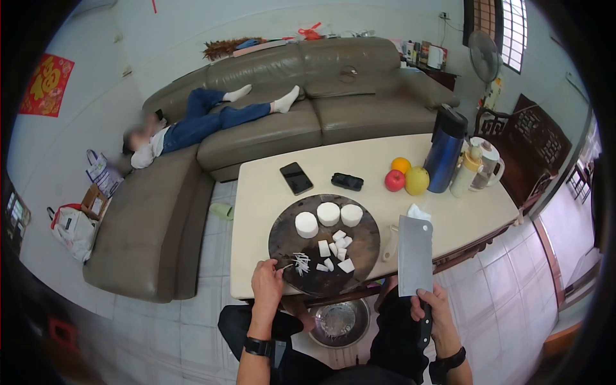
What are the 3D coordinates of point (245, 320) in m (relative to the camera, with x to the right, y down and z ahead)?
(-0.134, 0.259, 0.366)

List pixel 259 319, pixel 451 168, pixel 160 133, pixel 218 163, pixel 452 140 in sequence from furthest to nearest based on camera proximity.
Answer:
pixel 160 133
pixel 218 163
pixel 451 168
pixel 452 140
pixel 259 319

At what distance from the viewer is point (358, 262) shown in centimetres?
47.7

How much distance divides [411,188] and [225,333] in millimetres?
712

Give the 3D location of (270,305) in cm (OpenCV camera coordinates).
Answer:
(-7.5, 21.0, 36.3)

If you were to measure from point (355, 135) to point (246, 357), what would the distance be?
116.8cm

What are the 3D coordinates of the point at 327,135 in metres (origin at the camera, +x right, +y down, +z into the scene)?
(0.122, -0.405, 1.125)

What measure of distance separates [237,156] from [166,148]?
0.676 m

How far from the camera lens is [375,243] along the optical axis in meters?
0.512

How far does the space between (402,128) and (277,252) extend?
1.065 meters

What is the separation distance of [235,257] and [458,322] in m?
1.096

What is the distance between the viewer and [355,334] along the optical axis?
0.742 m

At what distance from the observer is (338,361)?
0.688 metres

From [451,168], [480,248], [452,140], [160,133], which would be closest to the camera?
[452,140]

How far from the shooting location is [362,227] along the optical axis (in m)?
0.552

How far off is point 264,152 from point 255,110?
0.354m

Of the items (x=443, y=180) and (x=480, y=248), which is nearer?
(x=443, y=180)

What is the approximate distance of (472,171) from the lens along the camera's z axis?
473mm

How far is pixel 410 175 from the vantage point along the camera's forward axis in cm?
60.3

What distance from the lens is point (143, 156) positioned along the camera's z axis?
3.793ft

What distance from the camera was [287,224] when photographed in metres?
0.577

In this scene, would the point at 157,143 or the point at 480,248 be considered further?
the point at 157,143

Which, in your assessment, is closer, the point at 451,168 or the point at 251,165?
the point at 451,168
